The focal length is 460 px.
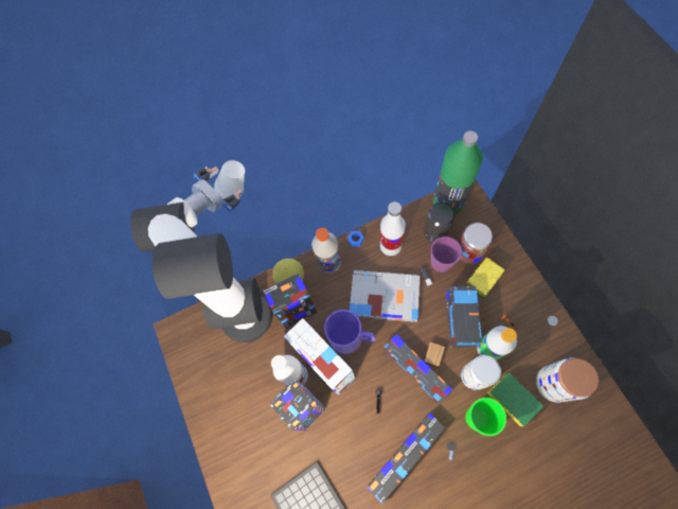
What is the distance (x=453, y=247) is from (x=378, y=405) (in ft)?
1.442

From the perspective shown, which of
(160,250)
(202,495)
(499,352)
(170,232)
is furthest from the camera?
(202,495)

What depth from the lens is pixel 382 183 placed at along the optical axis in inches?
94.80

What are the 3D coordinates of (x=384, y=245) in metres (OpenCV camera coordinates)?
(0.119, -0.024, 1.221)

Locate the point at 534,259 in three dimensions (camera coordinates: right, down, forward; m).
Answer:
(0.659, 0.016, 1.561)

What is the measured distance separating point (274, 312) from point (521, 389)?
60.9 cm

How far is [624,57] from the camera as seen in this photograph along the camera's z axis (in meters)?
0.885

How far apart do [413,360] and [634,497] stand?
1.835 ft

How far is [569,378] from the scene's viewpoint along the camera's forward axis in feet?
3.234

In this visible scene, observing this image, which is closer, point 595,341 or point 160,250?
point 160,250

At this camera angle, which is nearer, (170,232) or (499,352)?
(170,232)

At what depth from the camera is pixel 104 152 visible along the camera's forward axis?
2.598 m

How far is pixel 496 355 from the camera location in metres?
1.072

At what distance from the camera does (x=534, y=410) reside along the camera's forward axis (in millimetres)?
1076

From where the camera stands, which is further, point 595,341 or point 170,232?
point 595,341

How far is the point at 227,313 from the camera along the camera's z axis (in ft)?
3.401

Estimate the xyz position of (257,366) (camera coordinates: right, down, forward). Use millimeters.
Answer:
(-207, 286, 1185)

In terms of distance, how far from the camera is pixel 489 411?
1081mm

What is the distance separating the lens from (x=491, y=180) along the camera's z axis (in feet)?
7.783

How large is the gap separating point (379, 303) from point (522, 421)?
1.412ft

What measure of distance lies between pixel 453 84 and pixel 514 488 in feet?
7.091

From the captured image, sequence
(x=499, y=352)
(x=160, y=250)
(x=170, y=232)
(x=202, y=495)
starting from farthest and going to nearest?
(x=202, y=495)
(x=499, y=352)
(x=170, y=232)
(x=160, y=250)

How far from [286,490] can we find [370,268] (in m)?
0.576
